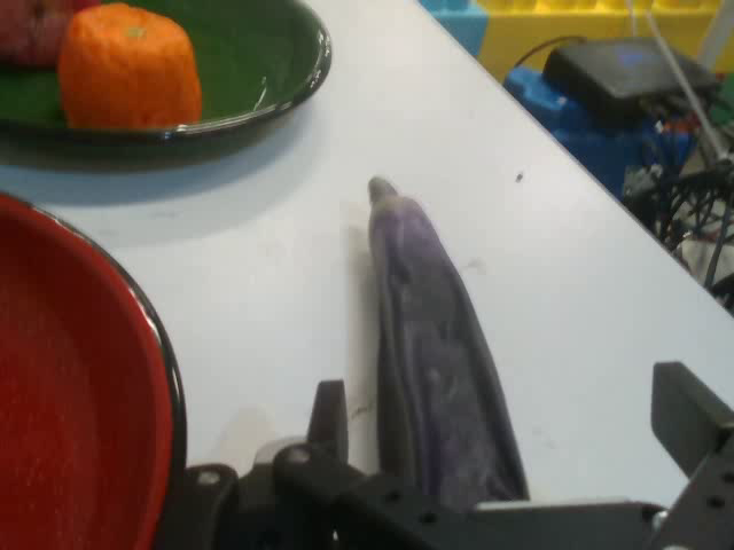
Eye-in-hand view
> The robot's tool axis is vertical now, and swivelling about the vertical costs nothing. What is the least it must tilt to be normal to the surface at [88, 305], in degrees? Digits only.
51
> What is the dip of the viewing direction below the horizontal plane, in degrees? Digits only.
42
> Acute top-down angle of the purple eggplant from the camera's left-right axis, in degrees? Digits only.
83
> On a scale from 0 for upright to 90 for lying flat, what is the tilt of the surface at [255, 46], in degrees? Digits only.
58
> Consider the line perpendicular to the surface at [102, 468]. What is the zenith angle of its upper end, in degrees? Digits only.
31
